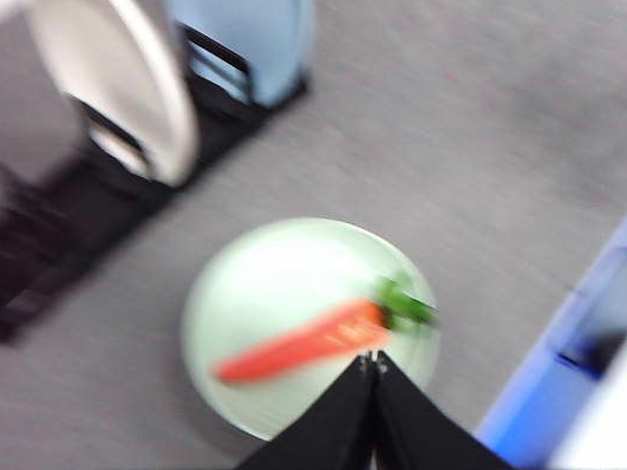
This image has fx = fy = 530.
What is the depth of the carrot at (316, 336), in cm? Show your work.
Physical span ≈ 14.5 cm
Opposite edges: (215, 365), (383, 318)
Apparent span = √((383 − 215)² + (365 − 318)²) = 174 px
Depth = focal length × physical span / apparent span = 530 × 14.5 / 174 = 44.2 cm
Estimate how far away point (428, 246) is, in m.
0.52
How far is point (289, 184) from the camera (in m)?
0.56
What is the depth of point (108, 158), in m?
0.55
